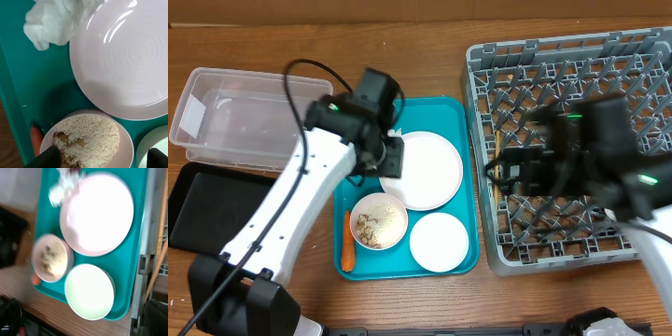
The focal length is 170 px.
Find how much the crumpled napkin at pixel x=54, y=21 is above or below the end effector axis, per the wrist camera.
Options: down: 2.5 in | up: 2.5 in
up: 2.5 in
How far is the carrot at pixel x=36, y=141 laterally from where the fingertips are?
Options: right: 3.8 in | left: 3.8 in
left: 3.8 in
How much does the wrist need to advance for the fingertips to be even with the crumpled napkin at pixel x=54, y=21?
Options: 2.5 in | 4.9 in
4.9 in
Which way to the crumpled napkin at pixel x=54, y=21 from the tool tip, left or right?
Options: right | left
left
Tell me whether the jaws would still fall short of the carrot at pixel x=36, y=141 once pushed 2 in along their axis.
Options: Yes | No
Yes
